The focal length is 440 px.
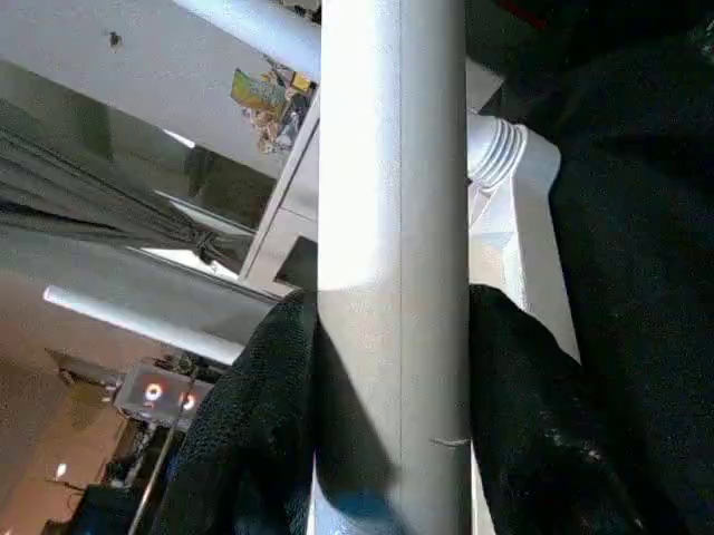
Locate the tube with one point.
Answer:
(391, 279)

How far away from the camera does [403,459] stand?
7.8 centimetres
